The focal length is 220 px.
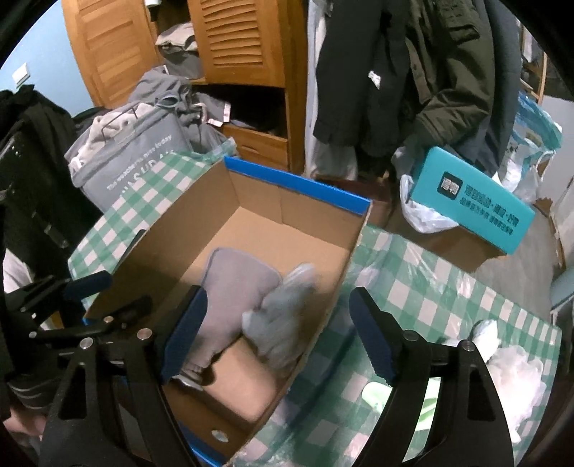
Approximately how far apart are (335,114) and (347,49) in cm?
16.8

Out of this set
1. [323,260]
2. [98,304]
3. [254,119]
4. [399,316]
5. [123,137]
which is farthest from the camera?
[254,119]

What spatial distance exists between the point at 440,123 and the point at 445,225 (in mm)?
222

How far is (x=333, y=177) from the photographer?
2.518ft

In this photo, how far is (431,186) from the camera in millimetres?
388

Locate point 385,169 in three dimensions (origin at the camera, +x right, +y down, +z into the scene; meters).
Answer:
(0.410, -0.243, 0.753)

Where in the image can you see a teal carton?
[470,205]

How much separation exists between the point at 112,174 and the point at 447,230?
843 millimetres

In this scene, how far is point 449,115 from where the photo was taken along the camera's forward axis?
0.288 meters

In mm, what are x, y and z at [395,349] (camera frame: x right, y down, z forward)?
(42, 42, 63)

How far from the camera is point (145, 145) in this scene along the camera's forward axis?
47.8 cm

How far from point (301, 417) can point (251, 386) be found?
0.073m

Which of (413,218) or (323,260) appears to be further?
(413,218)

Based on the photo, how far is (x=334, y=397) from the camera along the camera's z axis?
0.200 m

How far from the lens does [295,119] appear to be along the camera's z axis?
0.688 m

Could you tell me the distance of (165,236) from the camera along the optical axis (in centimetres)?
27.0

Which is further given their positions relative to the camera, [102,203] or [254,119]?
[254,119]

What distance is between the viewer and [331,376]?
215mm
